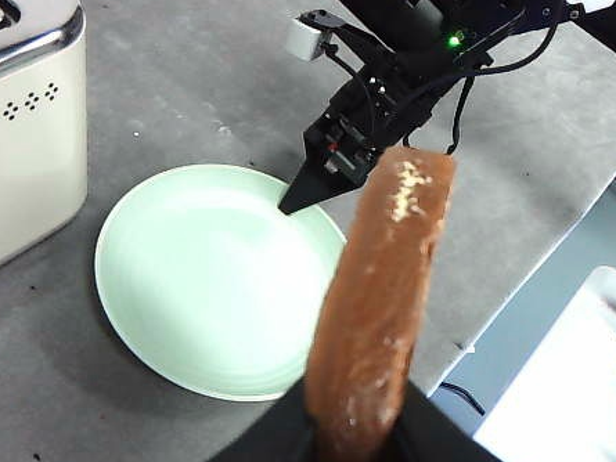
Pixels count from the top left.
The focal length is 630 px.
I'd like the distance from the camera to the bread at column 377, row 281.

Around 97 mm

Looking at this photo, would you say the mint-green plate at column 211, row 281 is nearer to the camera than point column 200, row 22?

Yes

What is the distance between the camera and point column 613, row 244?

Around 1796 mm

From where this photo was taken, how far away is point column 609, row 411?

Around 504 mm

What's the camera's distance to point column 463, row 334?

Around 521 mm

